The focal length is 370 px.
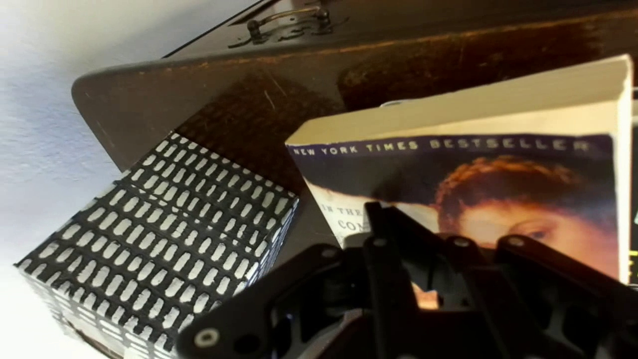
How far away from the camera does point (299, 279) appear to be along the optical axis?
0.105 meters

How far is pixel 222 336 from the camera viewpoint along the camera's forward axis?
0.085 metres

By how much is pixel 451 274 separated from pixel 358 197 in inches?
3.11

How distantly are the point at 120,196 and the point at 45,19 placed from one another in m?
0.420

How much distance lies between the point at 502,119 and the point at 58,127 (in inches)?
23.39

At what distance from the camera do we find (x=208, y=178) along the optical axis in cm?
26.2

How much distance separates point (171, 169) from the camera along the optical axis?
257mm

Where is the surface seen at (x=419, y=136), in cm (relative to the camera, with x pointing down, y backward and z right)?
(-1.7, -13.5, 3.6)

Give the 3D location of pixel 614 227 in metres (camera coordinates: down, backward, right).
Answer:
(0.015, -0.122, 0.098)

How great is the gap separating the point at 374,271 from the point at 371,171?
6.4 centimetres

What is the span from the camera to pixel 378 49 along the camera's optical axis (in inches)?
7.13

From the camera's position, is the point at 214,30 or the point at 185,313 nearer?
the point at 185,313

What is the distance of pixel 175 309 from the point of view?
20.6cm

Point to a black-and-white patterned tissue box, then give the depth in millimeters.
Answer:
[165, 239], 228 millimeters

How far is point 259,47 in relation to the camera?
0.214 meters

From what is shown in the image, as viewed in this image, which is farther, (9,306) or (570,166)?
(9,306)

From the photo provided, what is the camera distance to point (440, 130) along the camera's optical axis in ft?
0.427

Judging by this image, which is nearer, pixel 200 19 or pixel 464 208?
pixel 464 208
